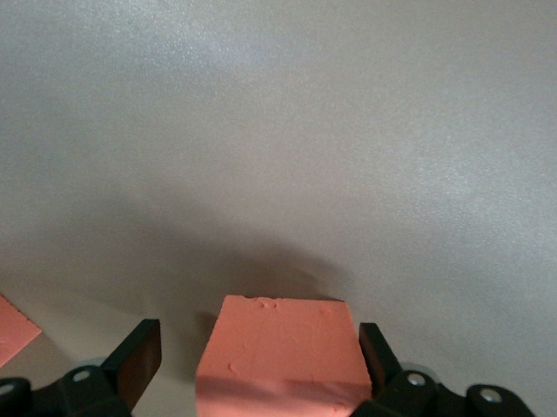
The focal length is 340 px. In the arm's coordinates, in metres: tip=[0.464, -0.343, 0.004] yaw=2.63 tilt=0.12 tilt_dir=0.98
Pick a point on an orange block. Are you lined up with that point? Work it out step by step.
Orange block: pixel (283, 356)
Going straight down, the gripper lands at: (260, 339)
Error right in the image ≈ 0.012 m
Error up in the image ≈ 0.014 m (measured parallel to the ground, though from here the point appears below the landing spot)
Image right, in the arm's axes = (cos(yaw), sin(yaw)) = (cos(2.63), sin(2.63)) = (-0.872, 0.490)
Image up, in the arm's axes = (-sin(yaw), cos(yaw)) = (-0.490, -0.872)
Move = error right × image right + error up × image up = 0.012 × (-0.872, 0.490) + 0.014 × (-0.490, -0.872) = (-0.017, -0.006) m
Goal = tip + move = (0.464, -0.343) + (-0.017, -0.006) = (0.447, -0.349) m
Distance to move = √((-0.017)² + (-0.006)²) = 0.018 m
Lined up (within 0.02 m)? 0.018 < 0.02, so yes
